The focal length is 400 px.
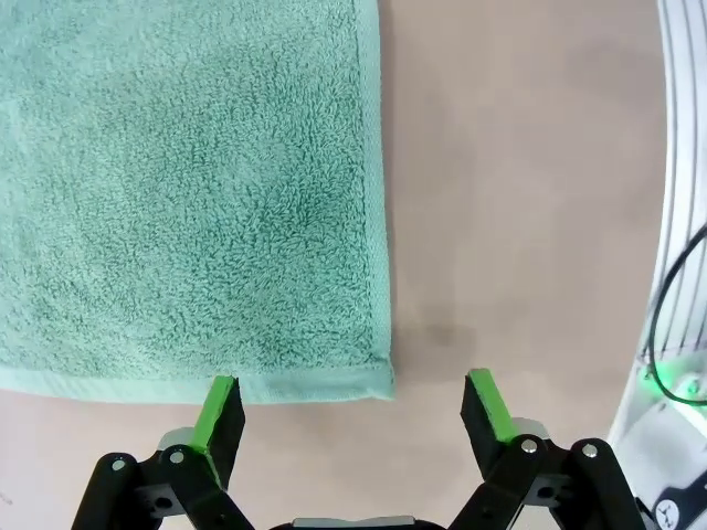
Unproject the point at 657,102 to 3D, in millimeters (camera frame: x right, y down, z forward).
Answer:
(126, -70, 120)

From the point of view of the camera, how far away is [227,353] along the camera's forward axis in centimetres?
16.1

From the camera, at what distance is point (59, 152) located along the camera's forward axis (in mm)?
132

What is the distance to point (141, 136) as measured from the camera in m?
0.13

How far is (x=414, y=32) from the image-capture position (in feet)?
0.39

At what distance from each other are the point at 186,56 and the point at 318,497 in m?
0.21

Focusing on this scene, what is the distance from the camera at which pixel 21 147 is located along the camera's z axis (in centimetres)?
13.0

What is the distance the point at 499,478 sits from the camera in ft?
0.27

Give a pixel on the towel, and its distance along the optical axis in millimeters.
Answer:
[189,188], 138 millimeters

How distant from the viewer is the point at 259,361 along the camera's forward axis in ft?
0.53

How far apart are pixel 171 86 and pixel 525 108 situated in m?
0.13

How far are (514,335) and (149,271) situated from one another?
0.15 meters

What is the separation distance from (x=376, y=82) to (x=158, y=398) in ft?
0.55

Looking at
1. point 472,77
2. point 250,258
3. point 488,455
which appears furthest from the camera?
point 250,258

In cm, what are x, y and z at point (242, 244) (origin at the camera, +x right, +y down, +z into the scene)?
(-4.1, -1.0, 14.5)

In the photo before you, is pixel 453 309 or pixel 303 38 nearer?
pixel 303 38

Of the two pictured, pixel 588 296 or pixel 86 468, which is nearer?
pixel 588 296

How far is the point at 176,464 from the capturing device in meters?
0.09
